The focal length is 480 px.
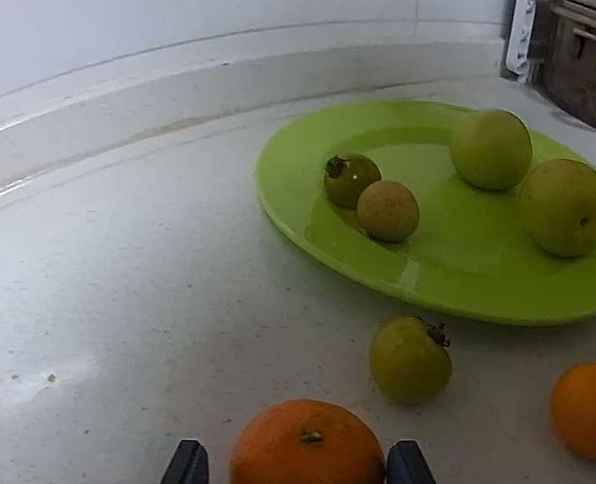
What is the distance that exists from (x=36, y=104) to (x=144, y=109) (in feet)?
0.26

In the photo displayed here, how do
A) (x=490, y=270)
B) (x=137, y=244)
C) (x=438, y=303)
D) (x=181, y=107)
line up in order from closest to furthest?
(x=438, y=303), (x=490, y=270), (x=137, y=244), (x=181, y=107)

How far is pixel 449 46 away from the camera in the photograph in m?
0.43

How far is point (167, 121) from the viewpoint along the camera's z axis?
1.099 ft

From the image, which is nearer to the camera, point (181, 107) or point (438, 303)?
point (438, 303)

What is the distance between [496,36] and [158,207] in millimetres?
425

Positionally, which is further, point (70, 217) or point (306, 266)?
point (70, 217)

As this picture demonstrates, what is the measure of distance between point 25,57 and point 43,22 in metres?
0.03

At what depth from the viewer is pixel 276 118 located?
354mm

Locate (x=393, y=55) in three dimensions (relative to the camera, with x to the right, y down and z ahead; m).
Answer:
(0.085, -0.173, 0.406)

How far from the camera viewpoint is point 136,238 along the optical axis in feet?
0.77

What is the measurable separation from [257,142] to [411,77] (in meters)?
0.20

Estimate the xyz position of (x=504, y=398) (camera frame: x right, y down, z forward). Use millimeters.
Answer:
(75, 54, 154)

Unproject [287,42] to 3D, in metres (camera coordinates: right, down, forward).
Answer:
(-0.009, -0.163, 0.363)

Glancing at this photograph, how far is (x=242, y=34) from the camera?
345 mm

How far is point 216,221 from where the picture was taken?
24.4 centimetres

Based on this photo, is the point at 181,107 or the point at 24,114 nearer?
the point at 24,114

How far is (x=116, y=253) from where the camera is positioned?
22.4 cm

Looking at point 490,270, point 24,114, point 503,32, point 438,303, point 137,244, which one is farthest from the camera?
point 503,32

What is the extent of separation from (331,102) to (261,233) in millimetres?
192

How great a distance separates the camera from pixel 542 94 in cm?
45.7

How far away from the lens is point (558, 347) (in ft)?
0.57

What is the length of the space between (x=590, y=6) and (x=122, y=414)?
48.9cm
